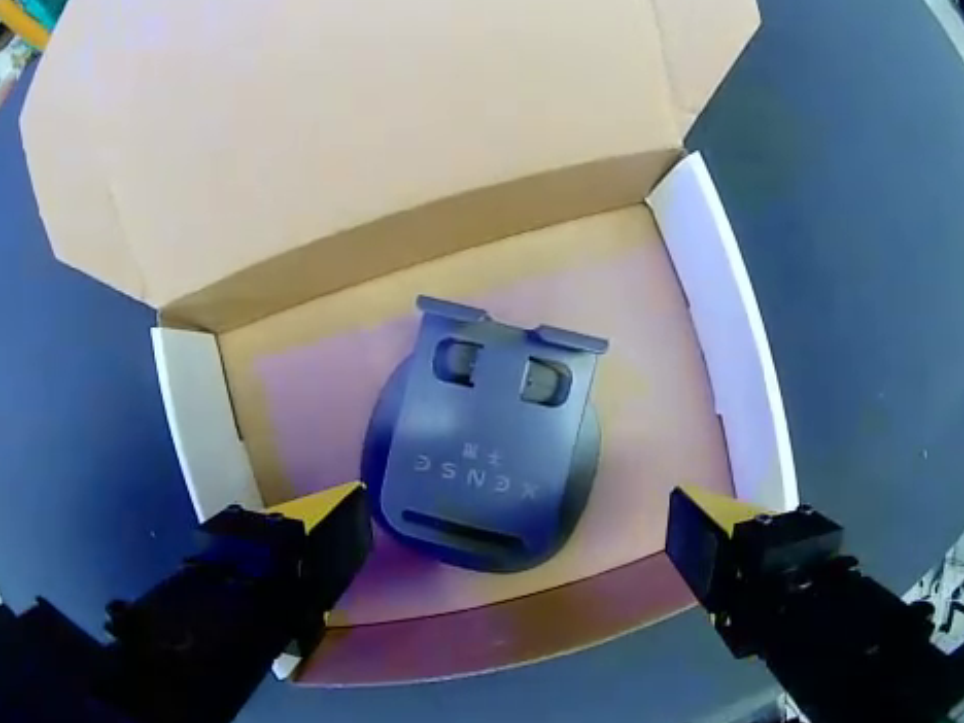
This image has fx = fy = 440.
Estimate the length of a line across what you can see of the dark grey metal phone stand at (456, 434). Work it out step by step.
Physical span ≈ 8.1 cm
Opposite edges: (373, 414), (595, 468)
Apparent span = √((595 - 373)² + (468 - 414)²) = 228 px
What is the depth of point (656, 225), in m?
0.158
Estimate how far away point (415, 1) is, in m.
0.087
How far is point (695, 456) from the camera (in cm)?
15.2
